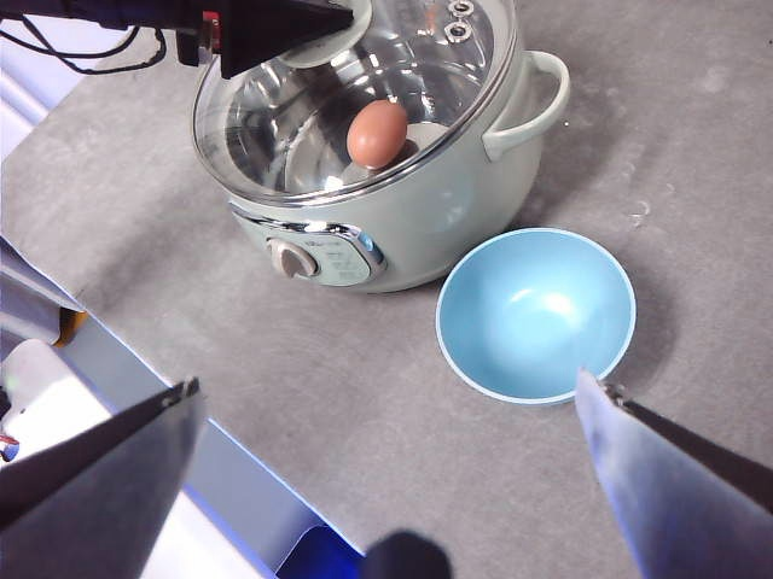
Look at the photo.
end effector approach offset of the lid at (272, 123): 363 millimeters
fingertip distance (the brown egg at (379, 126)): 319 millimeters
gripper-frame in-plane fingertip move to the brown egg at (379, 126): Left by 12 millimeters, up by 37 millimeters
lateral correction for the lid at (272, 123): Left
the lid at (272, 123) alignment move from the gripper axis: Left by 103 millimeters, up by 35 millimeters
